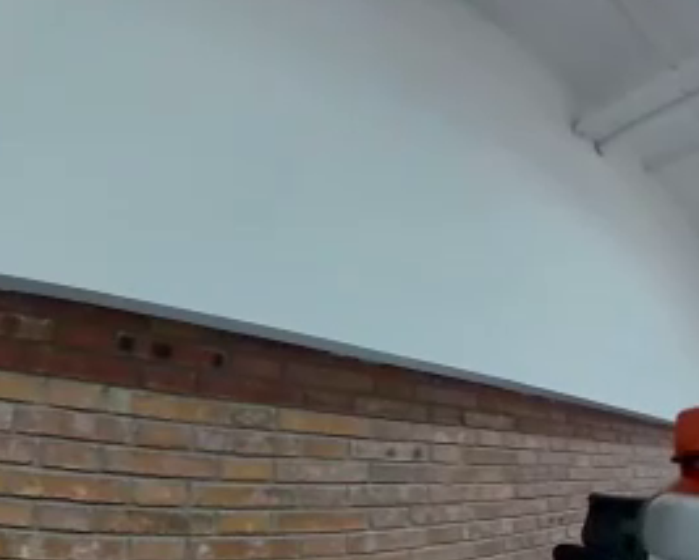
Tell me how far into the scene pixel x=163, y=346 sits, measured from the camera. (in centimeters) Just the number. 87.3
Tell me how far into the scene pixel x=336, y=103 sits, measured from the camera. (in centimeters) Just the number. 109.7
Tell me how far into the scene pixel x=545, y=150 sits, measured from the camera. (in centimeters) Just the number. 157.6
